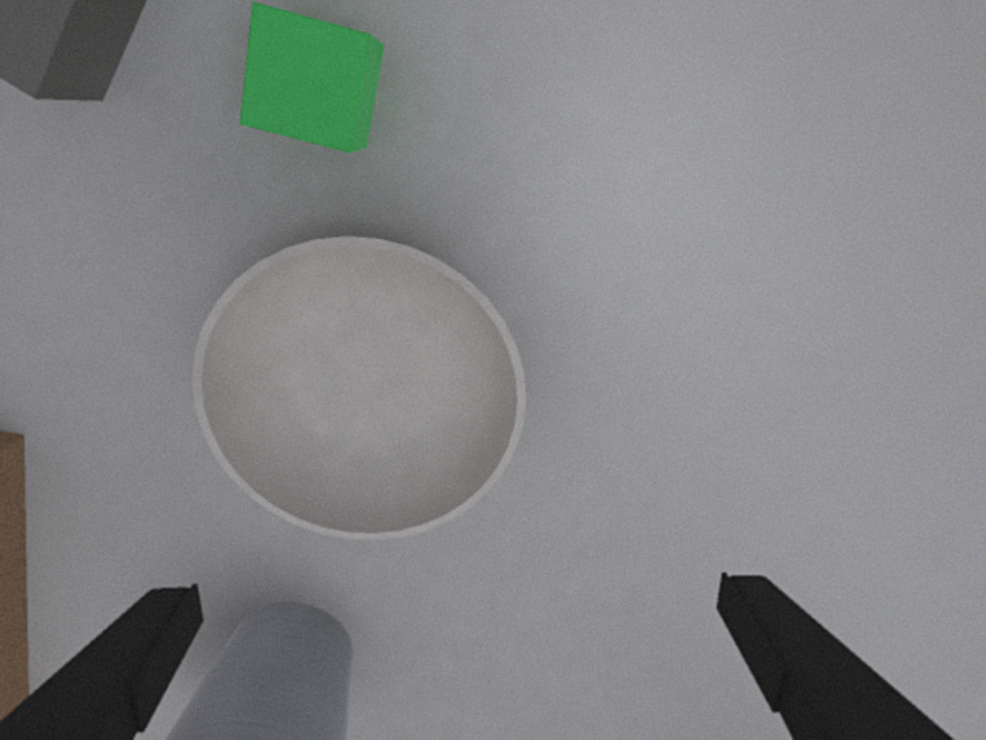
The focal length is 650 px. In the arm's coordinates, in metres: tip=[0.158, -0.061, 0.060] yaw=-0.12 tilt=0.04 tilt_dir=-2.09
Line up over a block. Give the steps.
Block: at (310, 79)
Going straight down, the gripper lands at: (467, 342)
Gap right in the picture ≈ -0.045 m
Gap up in the picture ≈ 0.087 m
Picture right, in the arm's axes = (cos(yaw), sin(yaw)) = (cos(-0.12), sin(-0.12)) = (0.993, -0.120)
Picture up, in the arm's axes = (-sin(yaw), cos(yaw)) = (0.120, 0.993)
Move = gap right × picture right + gap up × picture up = -0.045 × (0.993, -0.120) + 0.087 × (0.120, 0.993) = (-0.034, 0.092) m
Target = tip + move = (0.158, -0.061) + (-0.034, 0.092) = (0.124, 0.031) m
Distance to move = √((-0.034)² + 0.092²) = 0.098 m
Already lined up (within 0.02 m)? 0.098 ≥ 0.02, so no
